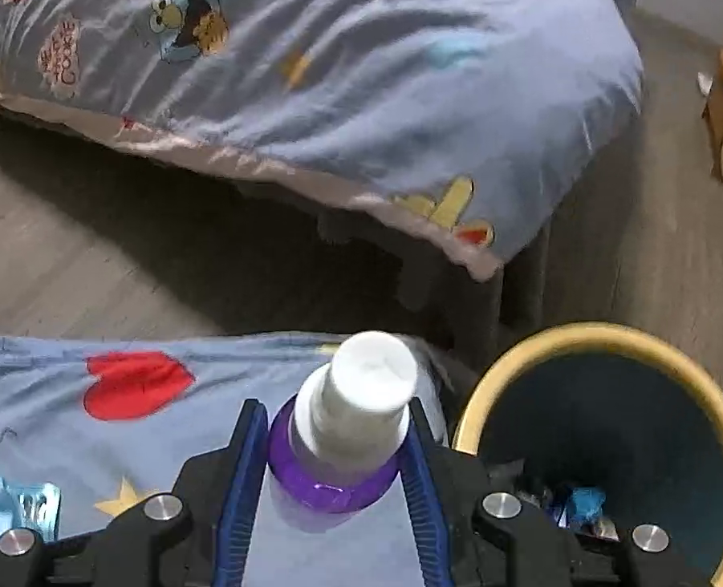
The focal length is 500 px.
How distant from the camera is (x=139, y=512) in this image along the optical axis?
0.238 feet

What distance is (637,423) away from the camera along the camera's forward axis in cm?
40.2

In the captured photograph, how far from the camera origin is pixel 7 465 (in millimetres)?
301

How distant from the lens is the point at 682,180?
1040 millimetres

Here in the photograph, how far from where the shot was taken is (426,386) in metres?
0.38

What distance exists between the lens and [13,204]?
876 mm

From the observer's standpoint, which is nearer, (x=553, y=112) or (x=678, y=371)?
(x=553, y=112)

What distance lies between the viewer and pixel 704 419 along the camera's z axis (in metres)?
0.34

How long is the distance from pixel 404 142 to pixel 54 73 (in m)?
0.71

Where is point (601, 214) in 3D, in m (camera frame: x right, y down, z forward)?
(0.487, -0.159, 0.910)

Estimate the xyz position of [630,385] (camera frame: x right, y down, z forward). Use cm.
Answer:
(23.9, 8.0, 38.6)

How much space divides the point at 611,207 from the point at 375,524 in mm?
881

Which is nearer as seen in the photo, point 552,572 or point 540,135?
point 552,572

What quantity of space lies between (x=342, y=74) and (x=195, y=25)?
24.4 centimetres

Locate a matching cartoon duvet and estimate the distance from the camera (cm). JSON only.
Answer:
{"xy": [307, 36], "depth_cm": 44.1}

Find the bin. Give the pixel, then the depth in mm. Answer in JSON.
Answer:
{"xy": [700, 413], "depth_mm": 341}

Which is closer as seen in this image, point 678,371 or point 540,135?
point 540,135

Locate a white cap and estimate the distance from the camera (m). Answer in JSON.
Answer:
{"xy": [351, 413], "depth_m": 0.086}

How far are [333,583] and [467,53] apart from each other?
37.8cm

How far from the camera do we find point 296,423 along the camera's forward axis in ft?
0.33
